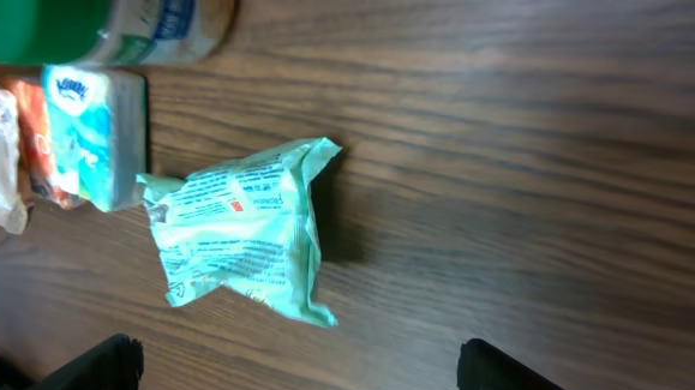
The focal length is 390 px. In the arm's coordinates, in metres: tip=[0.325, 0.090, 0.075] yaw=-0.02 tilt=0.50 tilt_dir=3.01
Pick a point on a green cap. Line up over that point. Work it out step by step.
Green cap: pixel (18, 31)
Going straight down, the gripper lands at: (402, 233)
Gap right in the image ≈ -0.098 m
Gap up in the image ≈ 0.076 m
Image right, in the arm's axes = (cos(yaw), sin(yaw)) = (cos(-0.02), sin(-0.02)) = (1.000, -0.020)
Image up, in the arm's axes = (-sin(yaw), cos(yaw)) = (0.020, 1.000)
Move = gap right * image right + gap up * image up = -0.098 * (1.000, -0.020) + 0.076 * (0.020, 1.000) = (-0.096, 0.078) m
Target = tip + move = (0.325, 0.090) + (-0.096, 0.078) = (0.229, 0.168) m
Distance to move = sqrt((-0.096)^2 + 0.078^2) = 0.124 m
Lined up before the move (within 0.02 m)? 0.124 >= 0.02, so no
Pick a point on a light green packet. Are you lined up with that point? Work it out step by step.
Light green packet: pixel (229, 215)
Going straight down, the gripper lands at: (402, 233)
Gap right in the image ≈ -0.070 m
Gap up in the image ≈ 0.005 m
Image right, in the arm's axes = (cos(yaw), sin(yaw)) = (cos(-0.02), sin(-0.02)) = (1.000, -0.020)
Image up, in the arm's axes = (-sin(yaw), cos(yaw)) = (0.020, 1.000)
Move = gap right * image right + gap up * image up = -0.070 * (1.000, -0.020) + 0.005 * (0.020, 1.000) = (-0.070, 0.006) m
Target = tip + move = (0.325, 0.090) + (-0.070, 0.006) = (0.255, 0.096) m
Distance to move = sqrt((-0.070)^2 + 0.006^2) = 0.070 m
Lined up (within 0.02 m)? 0.070 >= 0.02, so no
